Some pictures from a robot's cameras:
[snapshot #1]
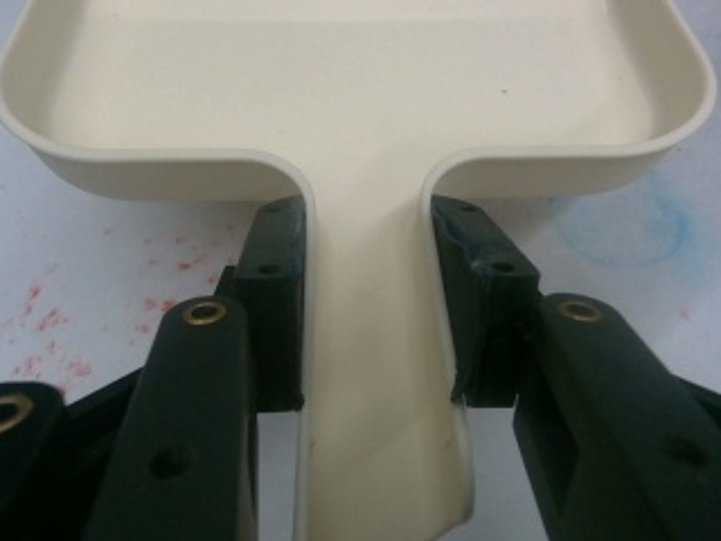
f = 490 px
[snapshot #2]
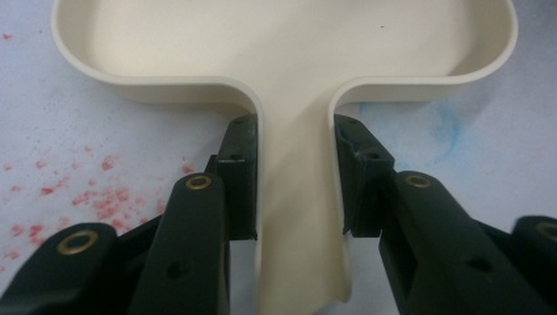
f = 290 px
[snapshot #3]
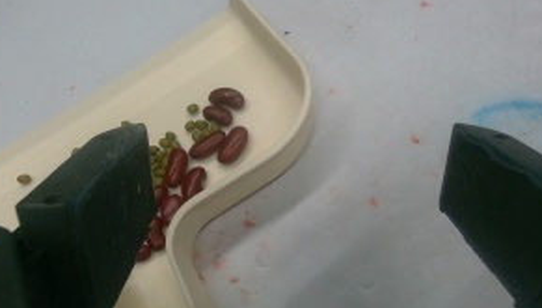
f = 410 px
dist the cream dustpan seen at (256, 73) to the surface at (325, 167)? ~6.0 cm
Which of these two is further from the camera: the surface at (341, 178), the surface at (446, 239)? the surface at (341, 178)
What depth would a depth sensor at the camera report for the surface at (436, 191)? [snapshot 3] ~13.8 cm
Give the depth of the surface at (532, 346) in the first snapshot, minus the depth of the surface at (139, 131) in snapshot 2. -4.3 cm
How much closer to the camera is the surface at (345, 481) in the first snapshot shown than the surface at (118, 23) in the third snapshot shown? 14.6 cm
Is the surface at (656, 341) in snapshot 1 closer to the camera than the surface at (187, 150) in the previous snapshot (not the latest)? no
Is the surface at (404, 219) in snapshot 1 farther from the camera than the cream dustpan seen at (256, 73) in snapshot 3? no
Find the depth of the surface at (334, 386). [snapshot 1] ~10.0 cm
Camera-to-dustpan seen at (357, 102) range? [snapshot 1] ~13.7 cm
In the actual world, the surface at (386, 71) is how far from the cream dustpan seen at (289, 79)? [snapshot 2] ~3.9 cm
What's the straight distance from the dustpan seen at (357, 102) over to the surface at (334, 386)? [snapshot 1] ~8.0 cm
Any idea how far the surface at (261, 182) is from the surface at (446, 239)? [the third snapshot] ~6.7 cm
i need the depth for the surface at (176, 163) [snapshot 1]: ~9.7 cm
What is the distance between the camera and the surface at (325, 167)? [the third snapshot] ~15.4 cm
